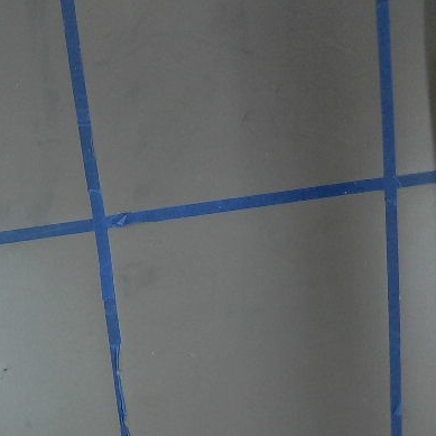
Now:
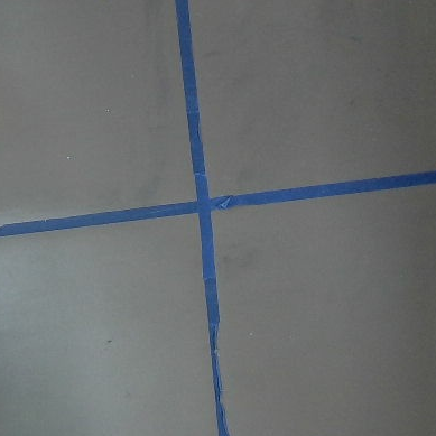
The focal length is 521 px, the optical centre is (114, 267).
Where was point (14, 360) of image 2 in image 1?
out of view
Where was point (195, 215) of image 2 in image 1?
[91, 234]
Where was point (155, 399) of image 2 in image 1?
[57, 427]
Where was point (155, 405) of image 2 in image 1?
[57, 432]
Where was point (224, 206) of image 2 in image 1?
[121, 224]
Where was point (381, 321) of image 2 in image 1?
[278, 333]
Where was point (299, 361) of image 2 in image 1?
[202, 378]
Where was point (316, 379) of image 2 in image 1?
[218, 394]
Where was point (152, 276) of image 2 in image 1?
[49, 299]
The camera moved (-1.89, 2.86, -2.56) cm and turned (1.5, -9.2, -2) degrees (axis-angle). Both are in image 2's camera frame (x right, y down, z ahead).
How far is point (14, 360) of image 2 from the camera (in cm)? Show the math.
Match in image 1: out of view, so can't triangulate
Depth by eye ≈ 48.0 cm
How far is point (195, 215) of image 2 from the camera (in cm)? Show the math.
Match in image 1: (91, 234)
Lens distortion: small
Corrected for the turn = (91, 234) rotated by (-1.5, 9.2, 2) degrees = (176, 248)
Shift in y = 248 − 215 = 33 px
Pixels from centre = 248 − 267 = -19 px
Depth = (focal length × move down − pixels from centre × move ahead) ÷ shift = (521 × 2.86 − (-19) × (-2.56)) ÷ 33 = (1490.06 − 48.64) ÷ 33 = 1441.42 ÷ 33 = 43.7 cm
